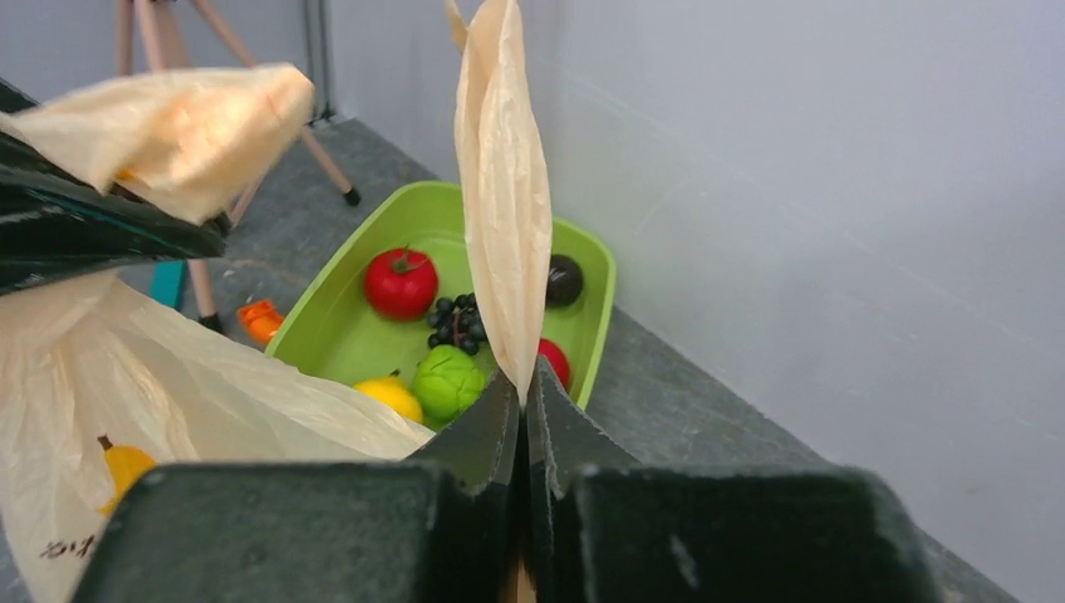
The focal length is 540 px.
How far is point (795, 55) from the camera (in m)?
0.445
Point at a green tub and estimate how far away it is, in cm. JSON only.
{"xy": [345, 346], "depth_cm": 56.6}
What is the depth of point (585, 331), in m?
0.610
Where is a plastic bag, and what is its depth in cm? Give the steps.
Pixel: (497, 132)
Endpoints: (464, 205), (549, 196)
Size in pixels = √((549 − 464)² + (205 − 196)²) = 85 px
Actual size ≈ 1.9 cm
Depth = focal length × actual size ÷ size in pixels = 540 × 1.9 ÷ 85 = 12.1 cm
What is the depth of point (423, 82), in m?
0.724
